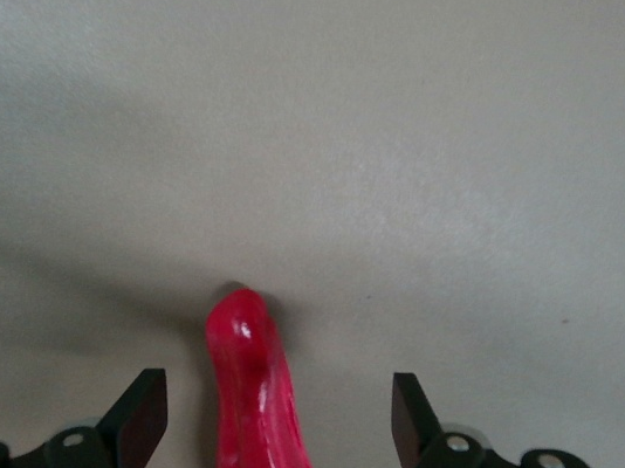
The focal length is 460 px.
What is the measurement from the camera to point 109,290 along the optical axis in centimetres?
18.3

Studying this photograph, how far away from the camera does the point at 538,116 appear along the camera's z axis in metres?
0.206

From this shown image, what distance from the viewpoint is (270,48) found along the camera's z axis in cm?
18.0

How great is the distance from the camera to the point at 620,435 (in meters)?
0.245

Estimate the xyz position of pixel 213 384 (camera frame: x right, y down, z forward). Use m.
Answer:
(-0.043, 0.066, 0.198)

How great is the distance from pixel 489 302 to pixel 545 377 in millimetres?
54

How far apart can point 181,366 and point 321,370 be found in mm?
61

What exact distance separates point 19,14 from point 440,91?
0.166 meters

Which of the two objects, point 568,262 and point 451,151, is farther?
point 568,262

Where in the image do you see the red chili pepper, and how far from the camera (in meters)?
[252,417], 0.174 meters

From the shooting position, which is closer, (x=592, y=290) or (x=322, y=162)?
(x=322, y=162)

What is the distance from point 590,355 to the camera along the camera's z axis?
233 millimetres

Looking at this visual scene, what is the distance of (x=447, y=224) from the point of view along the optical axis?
206 millimetres

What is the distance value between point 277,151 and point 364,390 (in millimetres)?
116

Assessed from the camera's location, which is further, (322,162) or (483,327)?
(483,327)

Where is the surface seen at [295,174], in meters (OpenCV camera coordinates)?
(-0.007, -0.025, 0.190)

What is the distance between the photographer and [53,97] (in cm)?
16.8

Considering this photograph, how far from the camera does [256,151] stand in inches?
7.30
